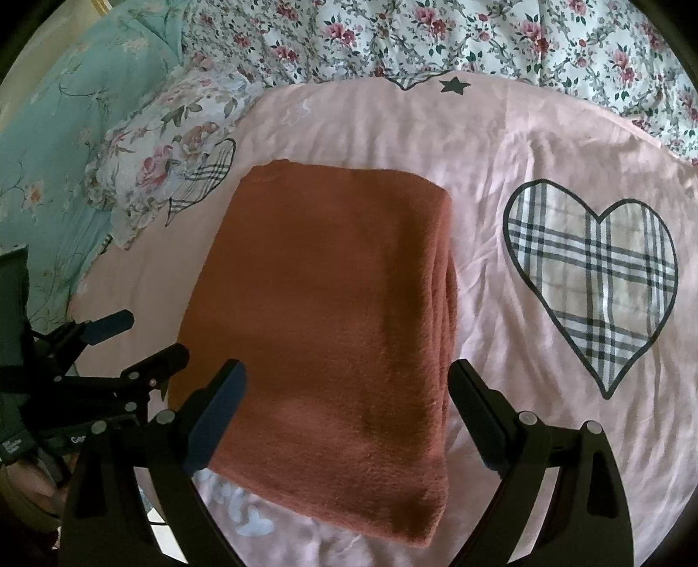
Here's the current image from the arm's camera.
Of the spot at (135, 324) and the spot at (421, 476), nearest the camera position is the spot at (421, 476).
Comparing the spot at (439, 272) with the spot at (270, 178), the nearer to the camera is the spot at (439, 272).
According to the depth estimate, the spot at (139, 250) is 39.4cm from the camera.
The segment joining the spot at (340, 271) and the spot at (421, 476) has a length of 14.7cm.
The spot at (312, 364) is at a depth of 17.1cm.
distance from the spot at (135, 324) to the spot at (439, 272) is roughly 40.3cm
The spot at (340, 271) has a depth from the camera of 19.4cm.
